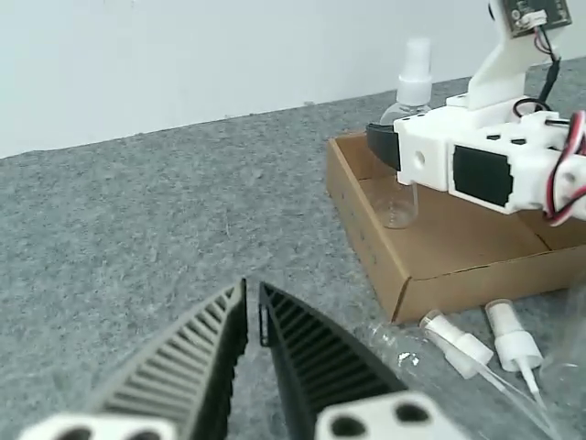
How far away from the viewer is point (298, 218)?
1.060 feet

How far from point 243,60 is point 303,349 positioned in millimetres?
393

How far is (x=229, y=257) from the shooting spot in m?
0.298

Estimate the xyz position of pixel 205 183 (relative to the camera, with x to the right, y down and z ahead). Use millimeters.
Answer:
(-73, -34, 352)

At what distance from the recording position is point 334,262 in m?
0.295

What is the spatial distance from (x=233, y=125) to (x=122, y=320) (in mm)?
222

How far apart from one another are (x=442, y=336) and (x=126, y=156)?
12.01 inches

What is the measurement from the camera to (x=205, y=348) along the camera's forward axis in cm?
9.9

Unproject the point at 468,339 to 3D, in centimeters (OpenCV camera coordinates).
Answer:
(10.6, 7.0, 25.0)

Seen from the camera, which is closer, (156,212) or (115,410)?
(115,410)

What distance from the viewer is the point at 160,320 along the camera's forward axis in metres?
0.265

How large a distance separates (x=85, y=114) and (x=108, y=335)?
254 mm

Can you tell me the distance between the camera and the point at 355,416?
0.075 metres

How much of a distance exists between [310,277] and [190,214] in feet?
0.365

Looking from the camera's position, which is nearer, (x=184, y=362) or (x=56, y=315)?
(x=184, y=362)

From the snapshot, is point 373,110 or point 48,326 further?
point 373,110

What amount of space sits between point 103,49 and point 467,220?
0.357 m

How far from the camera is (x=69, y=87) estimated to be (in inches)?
15.51

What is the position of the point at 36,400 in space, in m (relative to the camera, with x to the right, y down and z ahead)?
(-0.143, 0.099, 0.232)

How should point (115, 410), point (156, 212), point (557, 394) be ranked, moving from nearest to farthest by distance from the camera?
point (115, 410)
point (557, 394)
point (156, 212)

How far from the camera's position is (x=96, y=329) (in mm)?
261

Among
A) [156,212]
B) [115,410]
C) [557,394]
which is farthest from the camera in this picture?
[156,212]

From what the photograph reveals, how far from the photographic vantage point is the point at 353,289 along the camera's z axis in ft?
0.918
